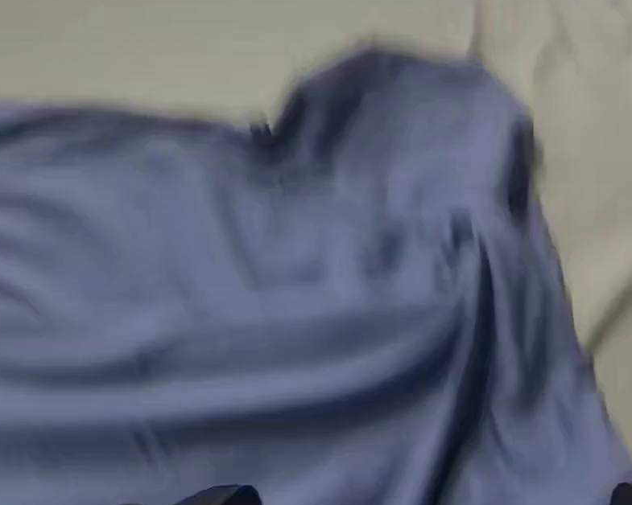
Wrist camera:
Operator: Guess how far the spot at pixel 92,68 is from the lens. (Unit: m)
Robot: Around 0.384 meters
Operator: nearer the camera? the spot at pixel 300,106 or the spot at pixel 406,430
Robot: The spot at pixel 406,430
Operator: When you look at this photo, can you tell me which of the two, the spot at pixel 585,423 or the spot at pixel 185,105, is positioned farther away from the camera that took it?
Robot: The spot at pixel 185,105
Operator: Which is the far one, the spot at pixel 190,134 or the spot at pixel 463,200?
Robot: The spot at pixel 190,134
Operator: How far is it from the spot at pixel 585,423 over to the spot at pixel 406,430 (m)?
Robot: Around 0.087 meters
